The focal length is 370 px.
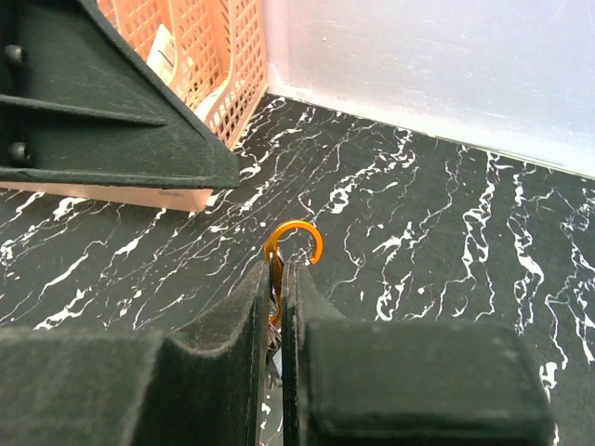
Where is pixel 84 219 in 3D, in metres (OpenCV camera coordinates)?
(-0.263, -0.008, 0.446)

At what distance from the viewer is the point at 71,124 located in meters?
0.12

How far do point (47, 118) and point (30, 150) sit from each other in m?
0.01

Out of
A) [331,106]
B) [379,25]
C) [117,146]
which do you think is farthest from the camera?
[331,106]

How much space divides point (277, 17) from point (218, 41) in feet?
0.35

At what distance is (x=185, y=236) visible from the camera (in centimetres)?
42.1

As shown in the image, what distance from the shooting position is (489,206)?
432 millimetres

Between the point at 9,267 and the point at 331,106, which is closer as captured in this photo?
the point at 9,267

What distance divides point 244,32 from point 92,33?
437 mm

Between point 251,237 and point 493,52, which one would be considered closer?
point 251,237

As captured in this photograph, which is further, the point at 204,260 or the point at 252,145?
the point at 252,145

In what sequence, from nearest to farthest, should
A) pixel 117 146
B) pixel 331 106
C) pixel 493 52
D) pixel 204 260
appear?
pixel 117 146, pixel 204 260, pixel 493 52, pixel 331 106

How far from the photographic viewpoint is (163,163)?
5.32 inches

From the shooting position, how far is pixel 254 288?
0.374 ft

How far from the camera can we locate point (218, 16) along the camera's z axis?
1.868 ft

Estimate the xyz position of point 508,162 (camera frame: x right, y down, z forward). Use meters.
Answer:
(0.279, -0.086, 0.483)

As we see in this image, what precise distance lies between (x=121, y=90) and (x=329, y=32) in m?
0.49

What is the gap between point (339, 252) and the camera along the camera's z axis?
39.8 centimetres

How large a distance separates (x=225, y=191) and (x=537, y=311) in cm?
36.5

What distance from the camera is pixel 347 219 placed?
0.43m

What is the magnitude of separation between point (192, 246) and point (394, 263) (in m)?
0.22

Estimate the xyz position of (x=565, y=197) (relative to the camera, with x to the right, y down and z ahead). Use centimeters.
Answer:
(32.3, -3.5, 43.6)

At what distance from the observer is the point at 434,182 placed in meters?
0.46
